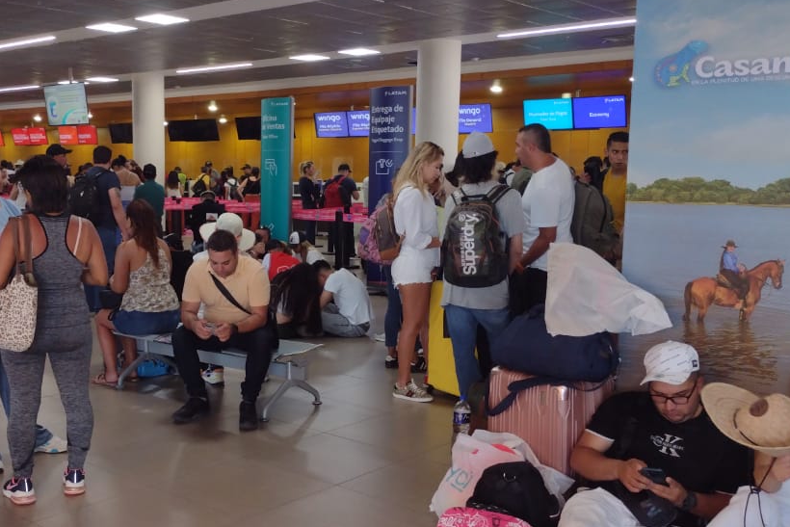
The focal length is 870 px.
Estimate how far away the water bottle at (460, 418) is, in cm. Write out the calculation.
Endpoints: (463, 399), (453, 441)
Actual size ≈ 22.3 cm
Apparent size = √((463 − 453)² + (441 − 399)²) = 43 px
Distance = focal length × actual size ÷ apparent size = 870 × 22.3 ÷ 43 = 451.2 cm
